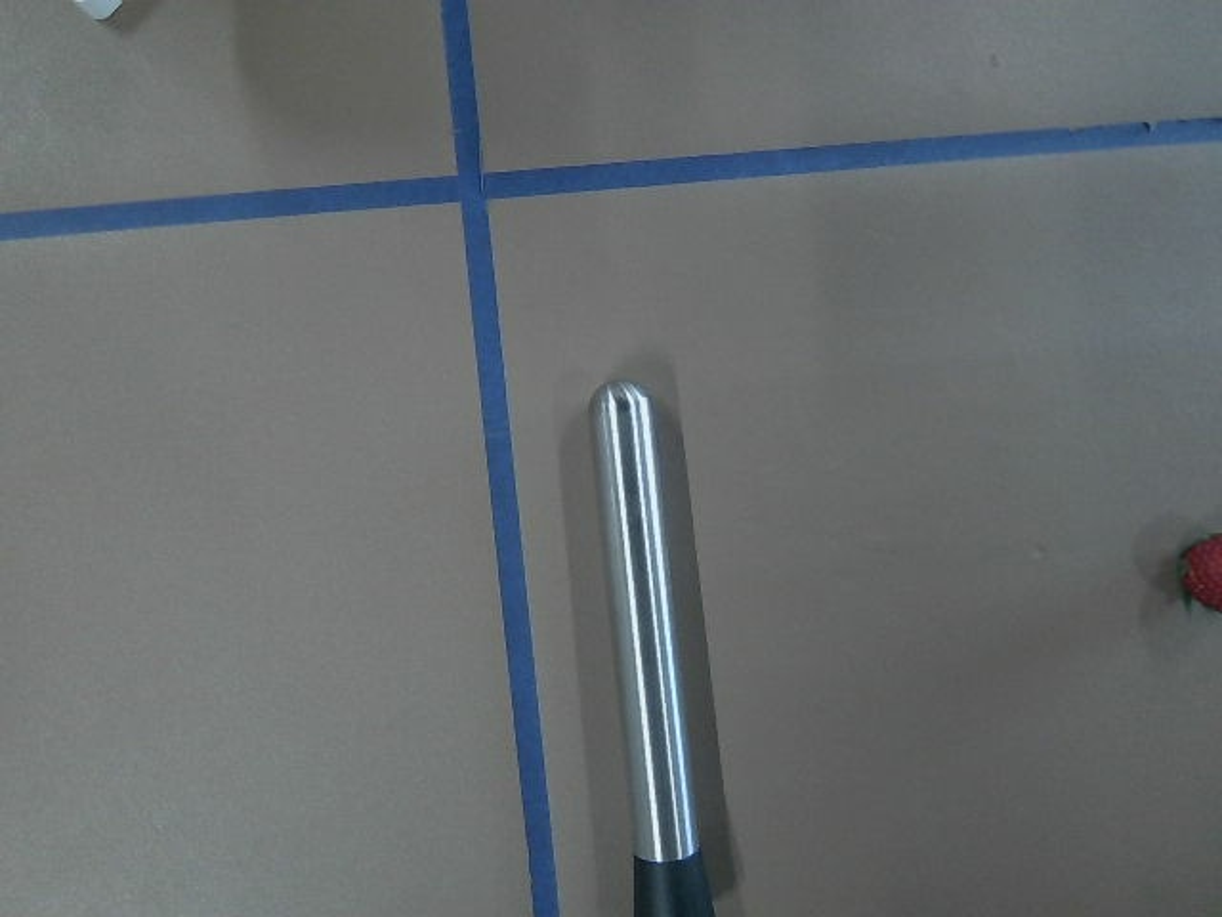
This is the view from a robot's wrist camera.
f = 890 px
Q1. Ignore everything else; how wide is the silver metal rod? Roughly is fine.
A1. approximately 0.02 m

